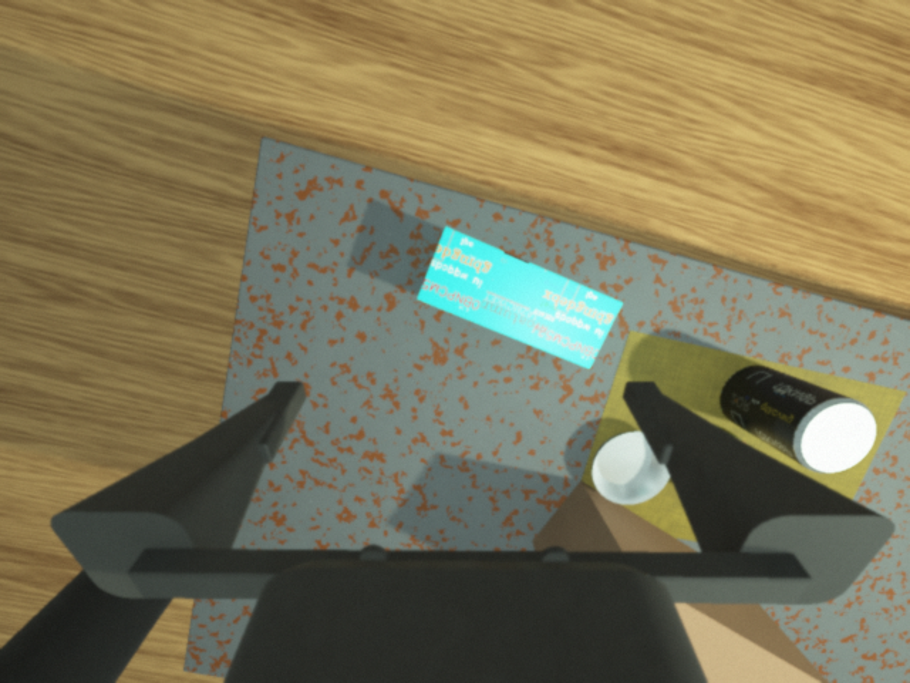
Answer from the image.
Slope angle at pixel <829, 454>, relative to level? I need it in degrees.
0
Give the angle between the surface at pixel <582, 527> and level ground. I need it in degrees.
90
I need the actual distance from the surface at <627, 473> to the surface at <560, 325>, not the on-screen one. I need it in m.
0.228
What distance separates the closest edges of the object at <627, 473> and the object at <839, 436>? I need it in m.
0.078
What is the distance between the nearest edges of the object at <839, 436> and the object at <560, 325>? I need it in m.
0.178
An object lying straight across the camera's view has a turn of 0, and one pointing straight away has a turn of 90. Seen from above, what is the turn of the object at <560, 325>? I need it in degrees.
23
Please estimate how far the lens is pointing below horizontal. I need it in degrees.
77
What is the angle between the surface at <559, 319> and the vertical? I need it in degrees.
90
